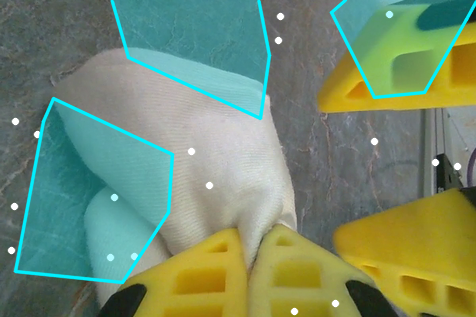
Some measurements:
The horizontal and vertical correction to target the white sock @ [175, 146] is 2.2 cm to the left and 3.0 cm up.
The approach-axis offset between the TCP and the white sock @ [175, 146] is 0.7 cm.
